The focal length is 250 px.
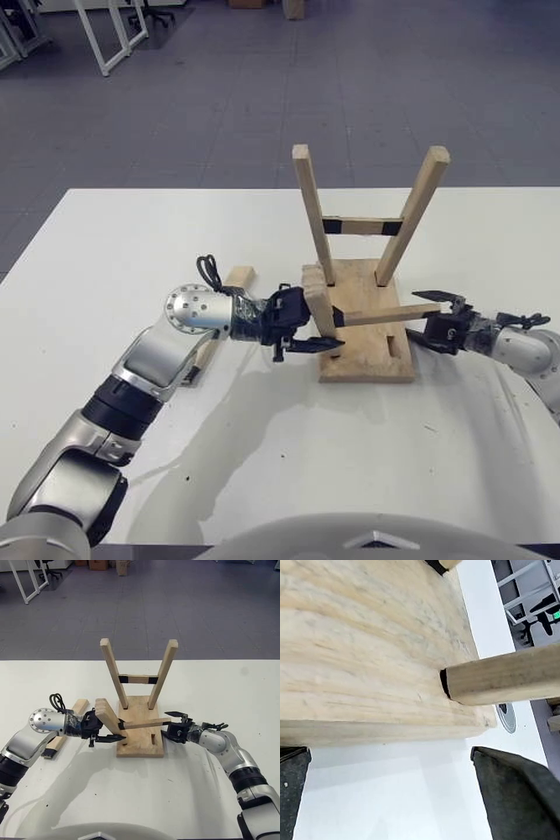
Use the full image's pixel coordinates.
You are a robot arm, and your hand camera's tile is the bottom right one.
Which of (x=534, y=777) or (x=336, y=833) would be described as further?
(x=336, y=833)

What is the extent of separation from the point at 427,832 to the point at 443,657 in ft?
0.327

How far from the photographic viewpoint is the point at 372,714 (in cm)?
8.3

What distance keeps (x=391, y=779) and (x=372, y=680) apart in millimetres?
67

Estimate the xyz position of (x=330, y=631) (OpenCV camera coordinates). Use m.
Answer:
(-0.027, -0.020, 0.078)

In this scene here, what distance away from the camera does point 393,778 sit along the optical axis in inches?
5.27

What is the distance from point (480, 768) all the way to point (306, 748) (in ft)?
0.207

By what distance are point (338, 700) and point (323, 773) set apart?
1.76 inches

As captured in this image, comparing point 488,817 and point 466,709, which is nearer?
point 488,817

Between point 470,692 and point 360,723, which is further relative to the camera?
point 470,692

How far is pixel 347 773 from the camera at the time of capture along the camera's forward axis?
0.362 feet

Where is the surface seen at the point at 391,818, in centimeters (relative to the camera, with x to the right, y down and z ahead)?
(-1.5, 6.1, 12.3)

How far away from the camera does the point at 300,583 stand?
0.248 feet

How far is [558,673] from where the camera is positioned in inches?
4.59

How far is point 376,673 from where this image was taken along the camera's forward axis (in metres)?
0.090

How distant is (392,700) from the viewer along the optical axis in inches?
3.71

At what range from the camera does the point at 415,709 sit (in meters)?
0.108

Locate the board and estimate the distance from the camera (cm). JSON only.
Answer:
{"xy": [295, 673], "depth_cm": 6.4}
